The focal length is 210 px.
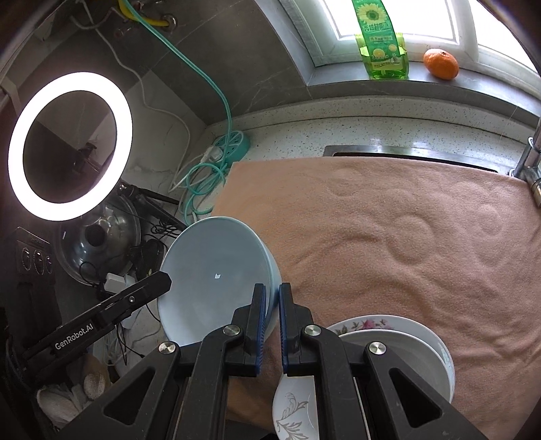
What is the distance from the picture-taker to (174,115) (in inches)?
18.64

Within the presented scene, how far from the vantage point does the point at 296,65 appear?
316 millimetres

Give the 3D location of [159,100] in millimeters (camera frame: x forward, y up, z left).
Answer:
(423, 372, 310)

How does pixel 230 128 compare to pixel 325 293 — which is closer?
pixel 325 293

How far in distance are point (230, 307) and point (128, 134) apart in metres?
0.35

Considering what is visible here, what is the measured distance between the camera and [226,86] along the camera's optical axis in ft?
1.35

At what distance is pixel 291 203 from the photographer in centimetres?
32.0

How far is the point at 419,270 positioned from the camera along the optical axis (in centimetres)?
19.7

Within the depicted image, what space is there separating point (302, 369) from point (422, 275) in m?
0.21

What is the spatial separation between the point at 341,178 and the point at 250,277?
221 mm

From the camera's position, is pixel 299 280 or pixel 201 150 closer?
pixel 299 280

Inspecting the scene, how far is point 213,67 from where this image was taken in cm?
35.7

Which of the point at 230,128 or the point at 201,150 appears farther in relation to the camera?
the point at 201,150

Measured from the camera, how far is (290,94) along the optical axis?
39.7 centimetres

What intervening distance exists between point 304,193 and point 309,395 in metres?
0.28

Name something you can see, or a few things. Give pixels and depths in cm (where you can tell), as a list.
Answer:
- green bottle (382,51)
- towel (389,220): 23.8 cm

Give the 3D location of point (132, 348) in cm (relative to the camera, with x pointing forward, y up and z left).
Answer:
(42.7, -31.9, 39.5)

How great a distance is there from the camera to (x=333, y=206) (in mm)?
283
